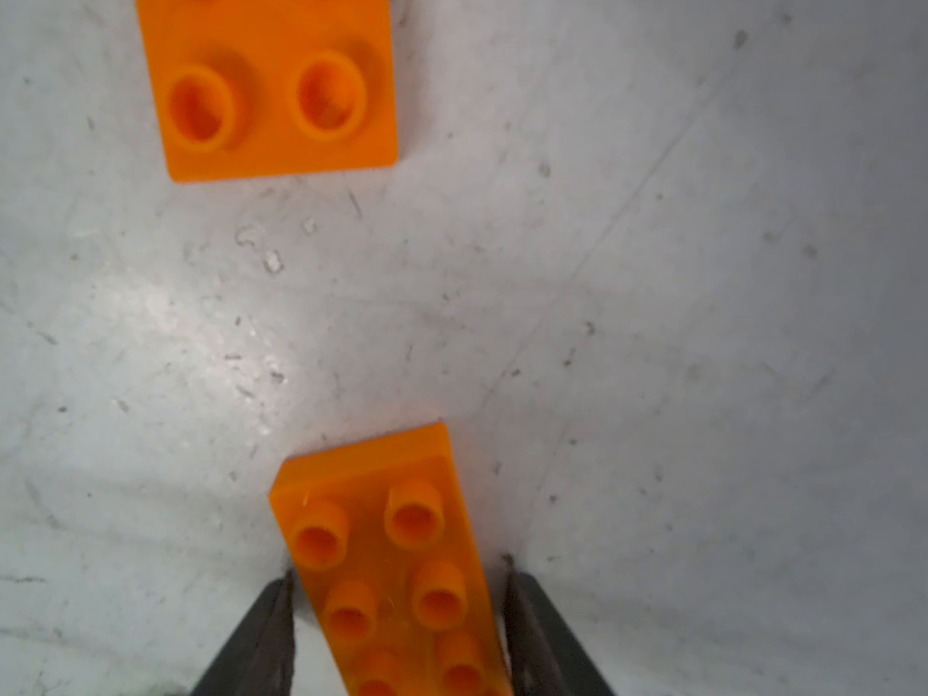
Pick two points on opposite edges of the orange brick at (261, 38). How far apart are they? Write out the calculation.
Physical size ≈ 3.1 cm
Edge pixels: (145, 47), (390, 29)
Apparent size = sqrt((390 - 145)^2 + (47 - 29)^2) = 246 px
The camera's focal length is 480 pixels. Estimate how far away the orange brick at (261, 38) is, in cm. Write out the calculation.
Distance from the camera = focal length * physical size / apparent size = 480 * 3.1 / 246 = 6.0 cm
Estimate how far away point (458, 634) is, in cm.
8.6
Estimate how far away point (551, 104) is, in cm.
6.9
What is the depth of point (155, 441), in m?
0.089
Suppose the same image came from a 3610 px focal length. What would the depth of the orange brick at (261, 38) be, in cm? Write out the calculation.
Distance from the camera = focal length * physical size / apparent size = 3610 * 3.1 / 246 = 45.5 cm
